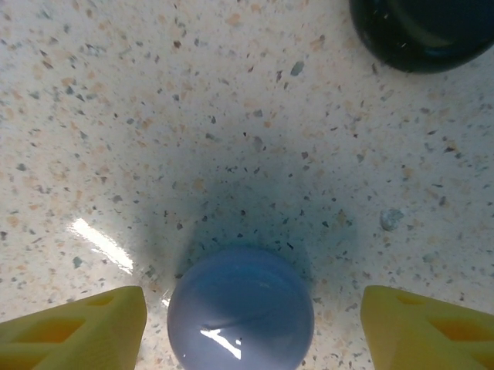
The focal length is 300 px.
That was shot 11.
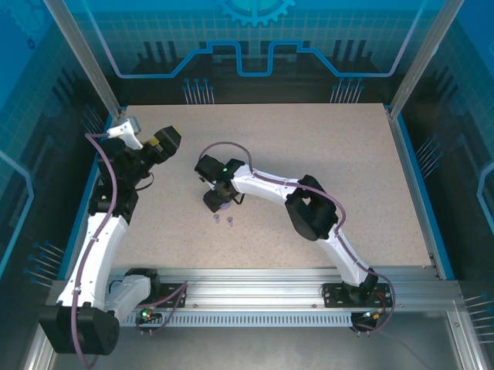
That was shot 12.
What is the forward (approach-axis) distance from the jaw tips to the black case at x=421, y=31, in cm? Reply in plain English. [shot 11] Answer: In the gripper's forward direction, the gap from the tips to the black case at x=421, y=31 measures 2.9 centimeters.
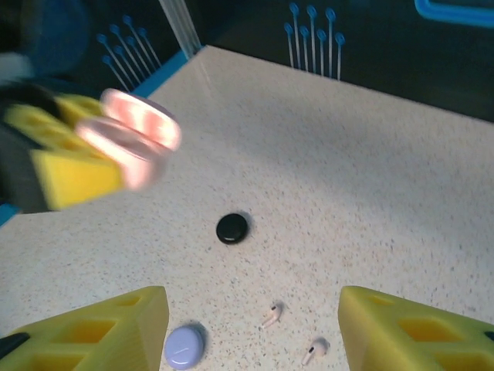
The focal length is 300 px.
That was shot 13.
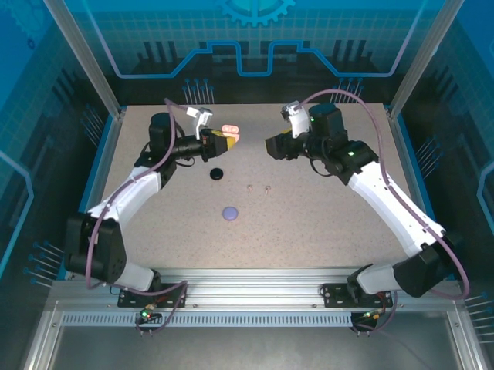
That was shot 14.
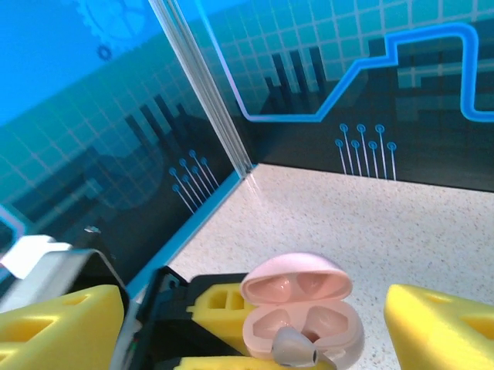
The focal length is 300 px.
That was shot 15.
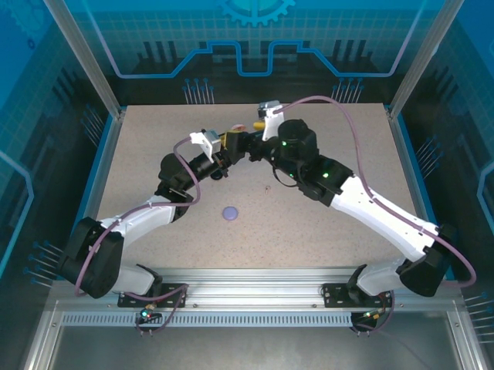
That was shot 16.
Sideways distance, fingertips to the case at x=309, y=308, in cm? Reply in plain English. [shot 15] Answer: To be in line with the case at x=309, y=308, the fingertips should slide 2.4 centimeters right.
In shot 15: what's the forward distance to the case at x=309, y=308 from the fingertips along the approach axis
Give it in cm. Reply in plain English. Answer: Moving straight along its axis, the tool tip reaches the level of the case at x=309, y=308 after 2.3 centimeters.
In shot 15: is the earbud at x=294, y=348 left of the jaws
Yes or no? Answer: no
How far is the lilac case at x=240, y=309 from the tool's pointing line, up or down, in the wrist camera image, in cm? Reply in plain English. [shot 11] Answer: The up/down move of the end effector in its own frame that lines it up with the lilac case at x=240, y=309 is 0.3 centimeters down.
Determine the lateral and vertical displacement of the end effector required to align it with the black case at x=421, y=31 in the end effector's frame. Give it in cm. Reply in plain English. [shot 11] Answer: In the plane normal to the approach direction, the tool must move to align with the black case at x=421, y=31 by 4.8 centimeters right and 7.4 centimeters up.
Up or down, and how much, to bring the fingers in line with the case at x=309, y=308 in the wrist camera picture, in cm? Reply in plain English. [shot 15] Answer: Relative to where the jaws point in the wrist view, the case at x=309, y=308 is 2.9 centimeters down.
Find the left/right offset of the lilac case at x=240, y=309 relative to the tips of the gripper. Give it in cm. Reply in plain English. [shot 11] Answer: To line the gripper up with the lilac case at x=240, y=309, it needs to move 0.4 centimeters left.
